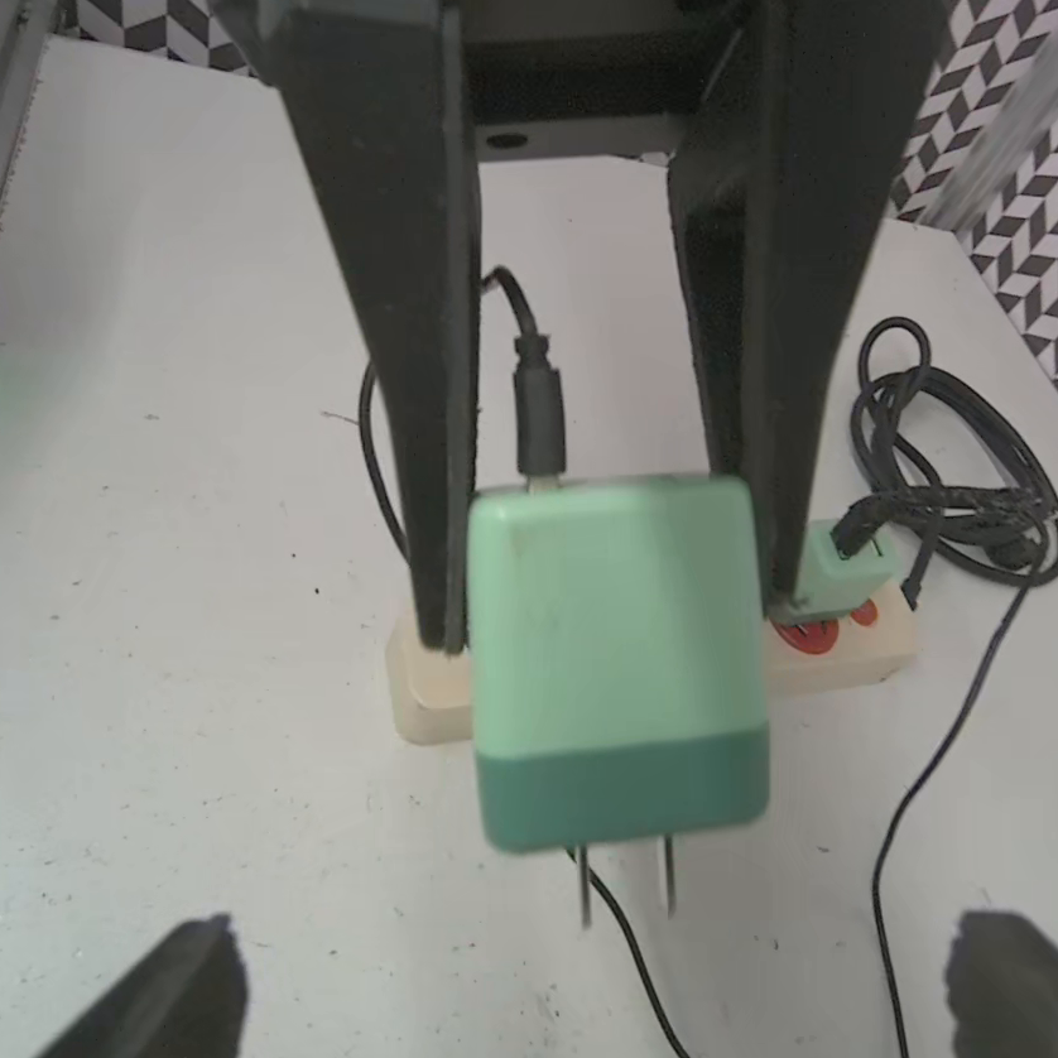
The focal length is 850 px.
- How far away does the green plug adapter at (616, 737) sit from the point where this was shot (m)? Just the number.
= 0.104
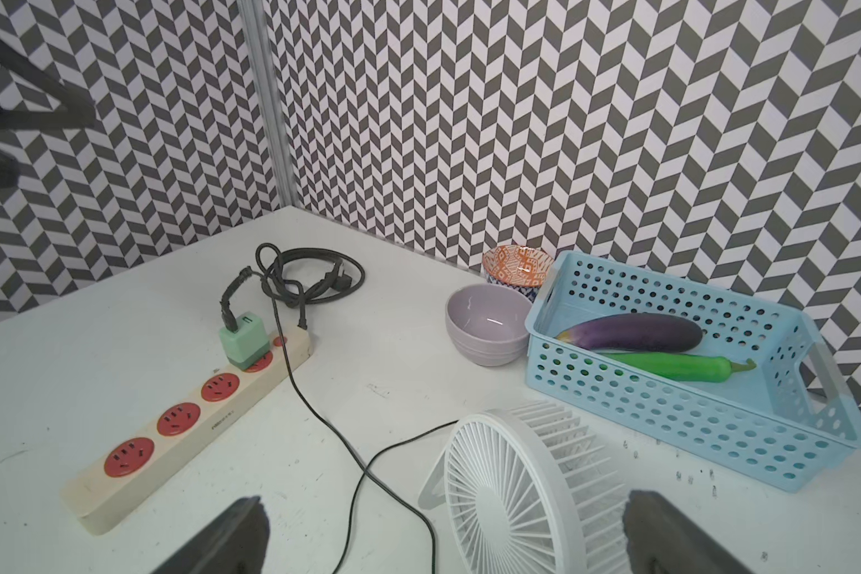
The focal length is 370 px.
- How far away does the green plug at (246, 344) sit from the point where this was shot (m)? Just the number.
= 0.411
